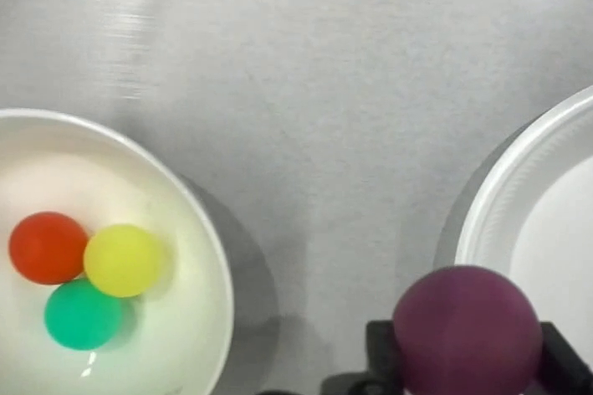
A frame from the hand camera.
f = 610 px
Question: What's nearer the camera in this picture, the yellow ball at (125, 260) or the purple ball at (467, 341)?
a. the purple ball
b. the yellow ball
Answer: a.

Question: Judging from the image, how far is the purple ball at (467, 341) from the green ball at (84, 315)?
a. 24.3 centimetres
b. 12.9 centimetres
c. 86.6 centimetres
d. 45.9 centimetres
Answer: a.

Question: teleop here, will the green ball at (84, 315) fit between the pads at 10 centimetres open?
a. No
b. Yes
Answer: b.

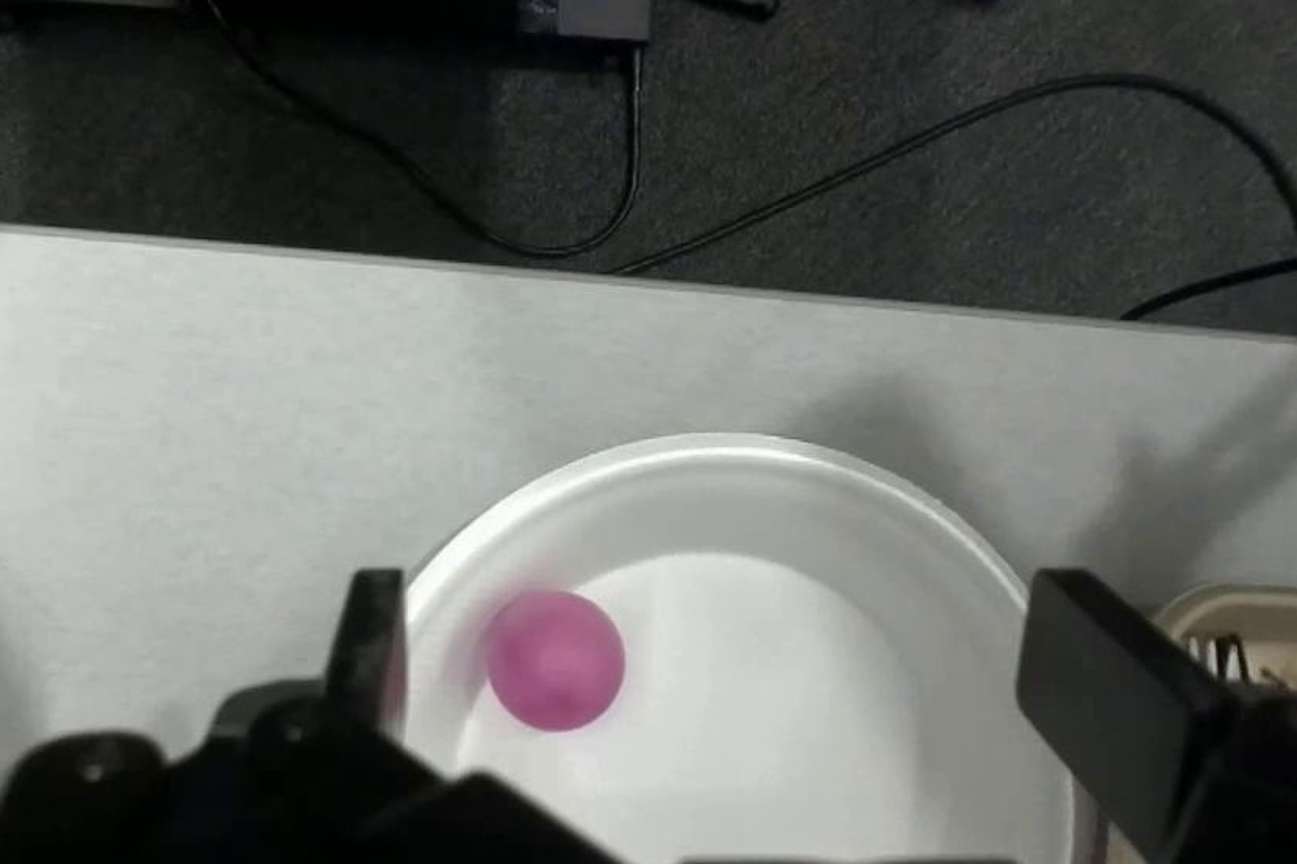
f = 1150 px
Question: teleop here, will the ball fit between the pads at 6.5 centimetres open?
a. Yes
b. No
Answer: a.

